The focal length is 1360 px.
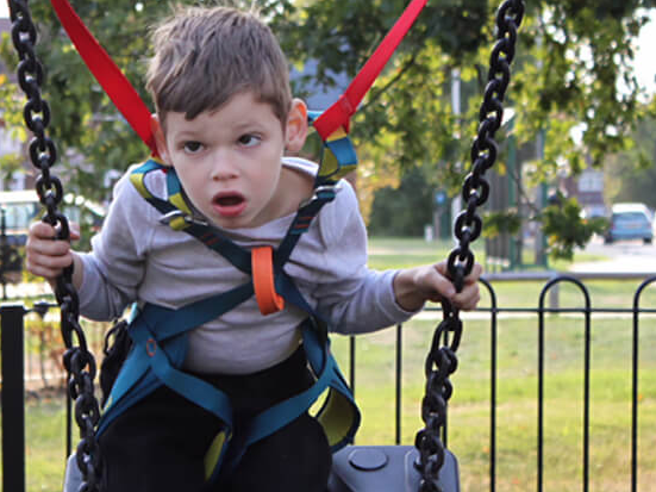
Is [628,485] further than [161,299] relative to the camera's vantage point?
Yes

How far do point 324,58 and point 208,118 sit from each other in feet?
15.2

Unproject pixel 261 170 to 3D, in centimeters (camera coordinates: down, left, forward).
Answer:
(-13, 12, 242)

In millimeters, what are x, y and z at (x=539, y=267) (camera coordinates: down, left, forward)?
(448, -4325, 28258)

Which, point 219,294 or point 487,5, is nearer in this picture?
point 219,294

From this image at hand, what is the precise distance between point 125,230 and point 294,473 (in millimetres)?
568

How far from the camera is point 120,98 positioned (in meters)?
2.47

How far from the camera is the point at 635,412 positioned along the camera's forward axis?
4.46 m

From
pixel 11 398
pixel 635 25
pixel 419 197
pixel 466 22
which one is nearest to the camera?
pixel 11 398

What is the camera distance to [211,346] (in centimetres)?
259

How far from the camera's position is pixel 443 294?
2501 mm

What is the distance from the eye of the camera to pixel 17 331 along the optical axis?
3.78 m

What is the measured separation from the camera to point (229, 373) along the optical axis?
8.61ft

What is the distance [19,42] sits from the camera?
2457mm

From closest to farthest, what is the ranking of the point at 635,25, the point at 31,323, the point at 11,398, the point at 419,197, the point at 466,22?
1. the point at 11,398
2. the point at 466,22
3. the point at 635,25
4. the point at 31,323
5. the point at 419,197

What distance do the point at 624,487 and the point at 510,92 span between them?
2.77 meters

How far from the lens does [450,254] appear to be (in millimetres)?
2555

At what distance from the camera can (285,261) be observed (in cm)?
257

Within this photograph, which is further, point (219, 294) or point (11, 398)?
point (11, 398)

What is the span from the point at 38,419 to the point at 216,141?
25.9 feet

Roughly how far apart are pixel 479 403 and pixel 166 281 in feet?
28.1

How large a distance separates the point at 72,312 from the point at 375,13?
4.73 metres

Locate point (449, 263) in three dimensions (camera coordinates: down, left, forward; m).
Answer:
(0.03, -0.22, 2.48)
